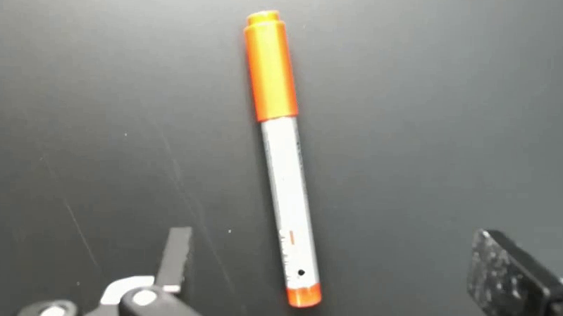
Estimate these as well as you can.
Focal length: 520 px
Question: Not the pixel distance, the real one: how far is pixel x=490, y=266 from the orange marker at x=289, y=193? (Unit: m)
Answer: roughly 0.108 meters

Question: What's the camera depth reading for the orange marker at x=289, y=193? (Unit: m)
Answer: roughly 0.242 meters

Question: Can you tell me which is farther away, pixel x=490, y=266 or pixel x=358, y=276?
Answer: pixel x=358, y=276

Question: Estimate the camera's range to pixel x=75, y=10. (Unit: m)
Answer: roughly 0.251 meters

